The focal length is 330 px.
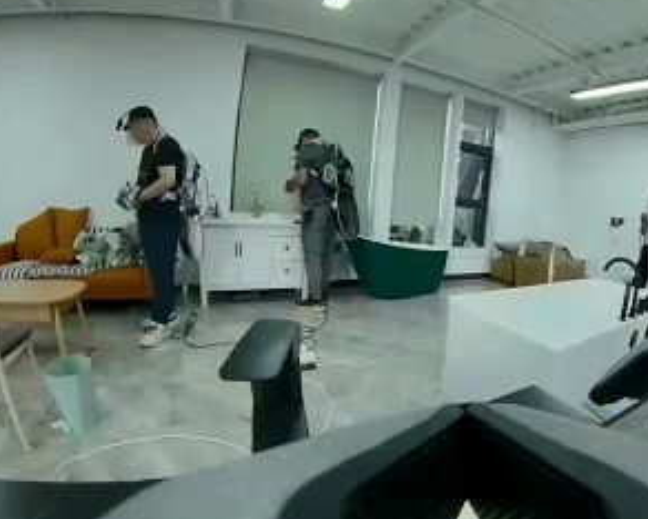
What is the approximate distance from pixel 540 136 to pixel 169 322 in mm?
5216

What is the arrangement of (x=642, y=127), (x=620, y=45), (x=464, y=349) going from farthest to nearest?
(x=642, y=127), (x=620, y=45), (x=464, y=349)

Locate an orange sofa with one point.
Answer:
(47, 251)

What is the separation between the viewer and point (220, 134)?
11.656ft

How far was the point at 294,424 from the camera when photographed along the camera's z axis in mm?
266

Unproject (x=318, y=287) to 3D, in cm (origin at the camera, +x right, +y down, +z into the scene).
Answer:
(-5.4, 25.0, 313.1)

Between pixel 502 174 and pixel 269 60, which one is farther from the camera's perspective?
pixel 502 174

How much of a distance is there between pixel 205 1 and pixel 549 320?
4006 mm

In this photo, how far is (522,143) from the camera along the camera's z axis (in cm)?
413.8

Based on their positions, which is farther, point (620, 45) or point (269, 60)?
point (269, 60)

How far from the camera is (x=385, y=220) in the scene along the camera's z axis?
396.3cm

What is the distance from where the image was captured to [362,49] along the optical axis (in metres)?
3.357

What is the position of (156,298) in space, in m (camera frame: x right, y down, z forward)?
(-1.248, 0.283, 2.579)

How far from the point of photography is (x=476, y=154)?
14.001ft

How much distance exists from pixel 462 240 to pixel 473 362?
11.300 feet

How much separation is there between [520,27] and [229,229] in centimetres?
315.8

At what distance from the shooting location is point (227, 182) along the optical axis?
3.659m

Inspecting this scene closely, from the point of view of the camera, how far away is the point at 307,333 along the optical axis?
2.644m
